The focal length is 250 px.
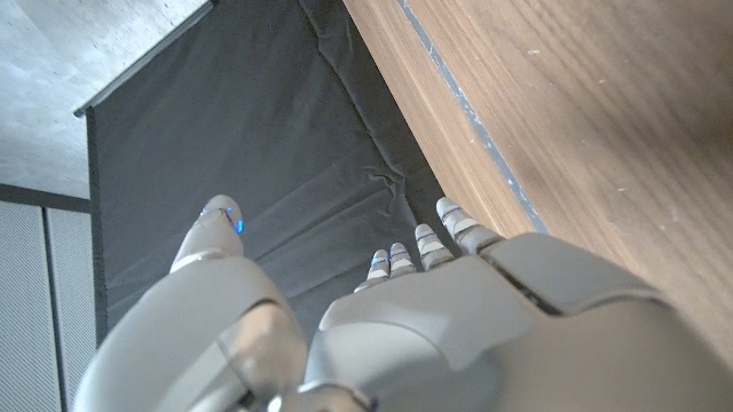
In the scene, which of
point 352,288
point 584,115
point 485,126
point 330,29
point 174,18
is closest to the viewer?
point 584,115

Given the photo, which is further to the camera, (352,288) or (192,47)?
(192,47)

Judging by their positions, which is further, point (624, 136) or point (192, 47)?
point (192, 47)

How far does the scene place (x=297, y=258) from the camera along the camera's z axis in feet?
1.710

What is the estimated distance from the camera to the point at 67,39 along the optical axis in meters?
0.771

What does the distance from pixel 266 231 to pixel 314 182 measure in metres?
0.144

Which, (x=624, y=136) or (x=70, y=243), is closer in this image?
(x=624, y=136)

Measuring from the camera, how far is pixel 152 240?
25.17 inches

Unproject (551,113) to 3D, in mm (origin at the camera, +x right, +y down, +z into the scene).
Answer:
(115, -55, 155)

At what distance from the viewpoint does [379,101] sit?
0.554 metres

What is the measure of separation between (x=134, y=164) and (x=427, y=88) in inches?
32.63

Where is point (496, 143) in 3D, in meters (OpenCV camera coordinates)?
(0.124, -0.058, 0.233)

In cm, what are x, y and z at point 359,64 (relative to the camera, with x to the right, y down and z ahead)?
(-0.5, -31.5, 58.9)

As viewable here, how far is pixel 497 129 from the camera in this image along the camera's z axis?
220mm

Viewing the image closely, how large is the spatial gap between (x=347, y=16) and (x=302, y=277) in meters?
0.588

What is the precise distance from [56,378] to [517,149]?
160.0 cm

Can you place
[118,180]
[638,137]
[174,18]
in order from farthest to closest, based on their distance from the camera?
1. [174,18]
2. [118,180]
3. [638,137]

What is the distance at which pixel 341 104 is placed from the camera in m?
0.575

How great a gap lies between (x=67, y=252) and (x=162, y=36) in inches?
37.39

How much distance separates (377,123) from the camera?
21.41 inches

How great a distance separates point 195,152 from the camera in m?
0.667

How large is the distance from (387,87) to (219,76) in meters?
0.484

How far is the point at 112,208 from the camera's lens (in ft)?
2.303
